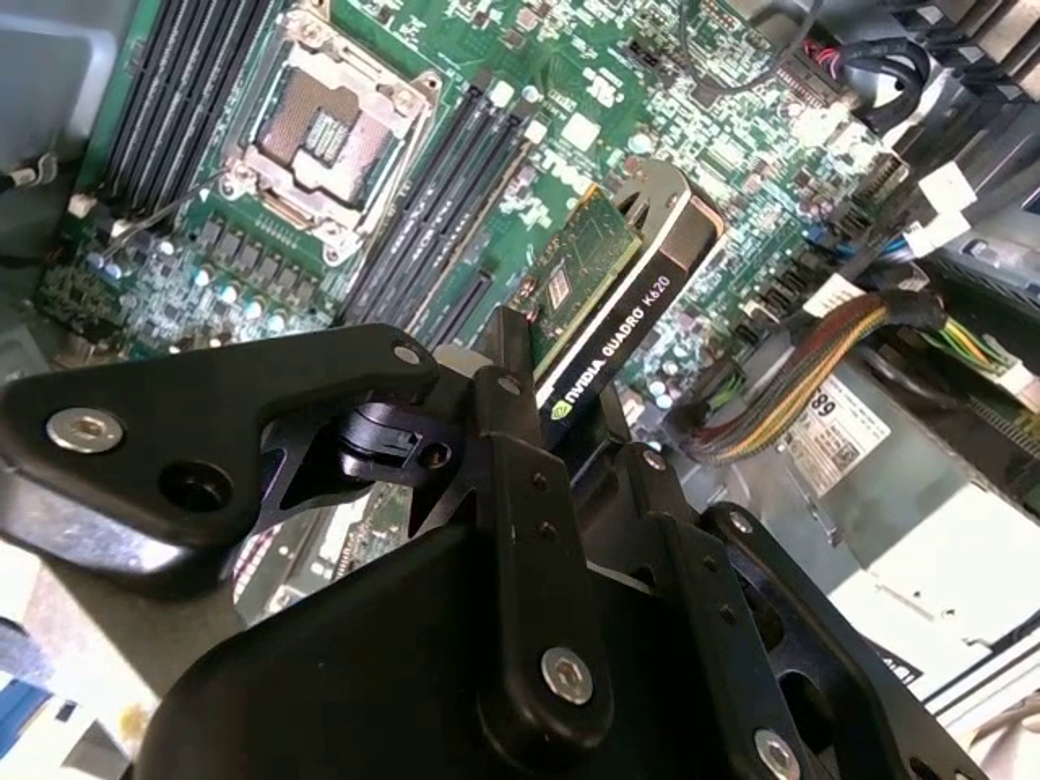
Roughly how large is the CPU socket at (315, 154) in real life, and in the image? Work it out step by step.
Actual size ≈ 8.5 cm
Opposite edges: (284, 218), (367, 50)
Size in the image = √((367 - 284)² + (218 - 50)²) = 187 px
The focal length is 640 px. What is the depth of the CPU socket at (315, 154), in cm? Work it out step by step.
Depth = focal length · actual size / size in the image = 640 · 8.5 / 187 = 29.1 cm
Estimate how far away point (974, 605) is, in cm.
21.9
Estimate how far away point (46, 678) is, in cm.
6.5
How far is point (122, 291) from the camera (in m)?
0.33
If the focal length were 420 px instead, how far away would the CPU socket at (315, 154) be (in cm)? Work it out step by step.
Depth = focal length · actual size / size in the image = 420 · 8.5 / 187 = 19.1 cm
